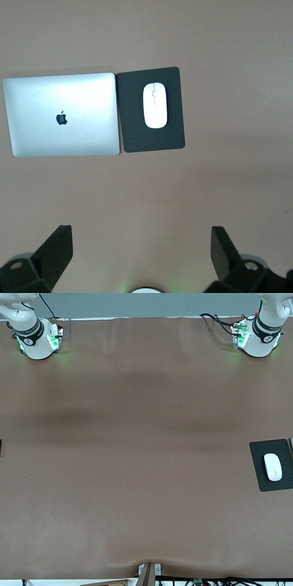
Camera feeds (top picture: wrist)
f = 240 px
Looking at the white oval mouse near [154, 105] and pixel [107, 242], the camera sits closer to the white oval mouse near [154, 105].
Between pixel [6, 166] and pixel [187, 37], the one more in the foreground is pixel [187, 37].
From the viewpoint of this photo, the closed silver laptop near [62, 115] is 632 mm away.
